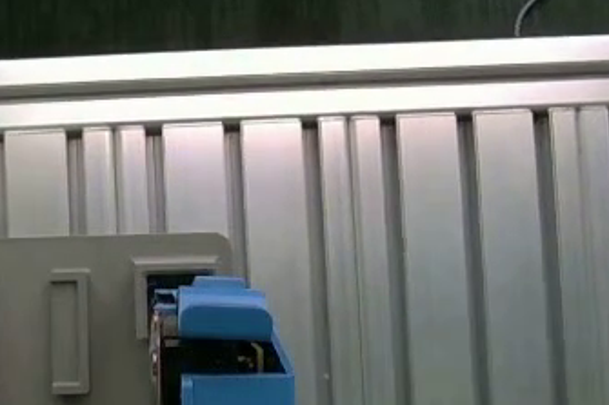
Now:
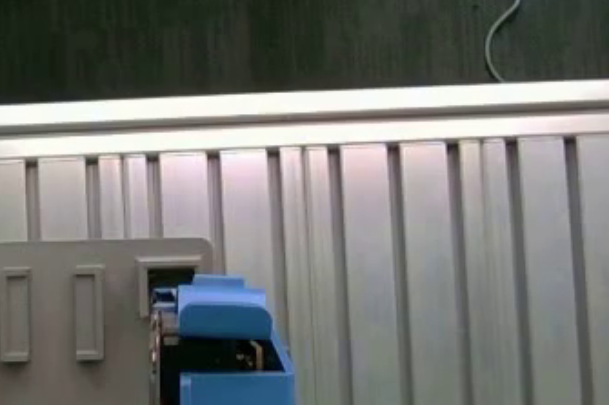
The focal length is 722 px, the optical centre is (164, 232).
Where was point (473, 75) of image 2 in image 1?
hidden
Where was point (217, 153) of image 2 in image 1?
[237, 124]
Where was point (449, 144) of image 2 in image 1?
[535, 113]
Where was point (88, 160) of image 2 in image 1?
[69, 133]
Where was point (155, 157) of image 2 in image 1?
[157, 128]
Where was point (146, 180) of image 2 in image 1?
[145, 160]
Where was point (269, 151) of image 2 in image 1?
[305, 122]
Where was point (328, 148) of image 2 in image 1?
[380, 117]
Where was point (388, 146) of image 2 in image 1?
[457, 114]
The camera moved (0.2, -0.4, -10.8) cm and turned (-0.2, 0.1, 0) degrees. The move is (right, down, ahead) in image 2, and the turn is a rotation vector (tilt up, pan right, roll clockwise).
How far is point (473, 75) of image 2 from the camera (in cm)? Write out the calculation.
Match in image 1: hidden, so can't triangulate
Estimated depth: about 131.5 cm
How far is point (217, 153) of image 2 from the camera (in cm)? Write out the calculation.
Match in image 1: (237, 124)
Lens distortion: small
With the camera's turn undone = (237, 124) rotated by (0.2, -0.1, 0) degrees = (236, 121)
Disparity in y = 121 - 153 = -32 px
Pixels from centre = 121 - 232 = -111 px
Depth = (focal length * move down - pixels from centre * move ahead) / disparity = (722 * (-0.4) - (-111) * (-10.8)) / (-32) = (-288.8 - 1198.8) / (-32) = -1487.6 / (-32) = 46.5 cm
